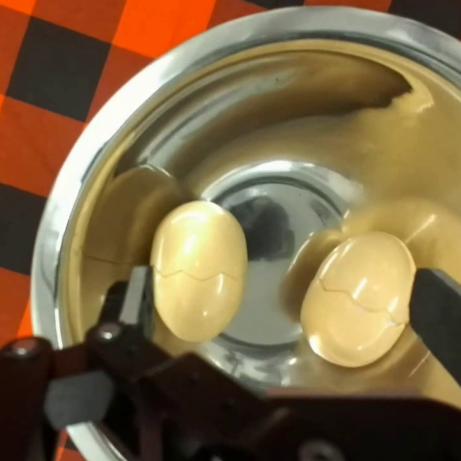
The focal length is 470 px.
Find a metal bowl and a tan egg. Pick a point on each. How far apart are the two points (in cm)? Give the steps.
Metal bowl: pixel (321, 117), depth ≈ 20.6 cm
Tan egg: pixel (198, 248), depth ≈ 20.2 cm
Gap in the image plane ≈ 7.9 cm
Depth gap = 20.6 - 20.2 = 0.4 cm
Total distance = sqrt(gap in the image plane^2 + depth gap^2) = sqrt(7.9^2 + 0.4^2) = 7.9 cm
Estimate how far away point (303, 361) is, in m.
0.237
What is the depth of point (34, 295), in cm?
16.4
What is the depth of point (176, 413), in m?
0.087
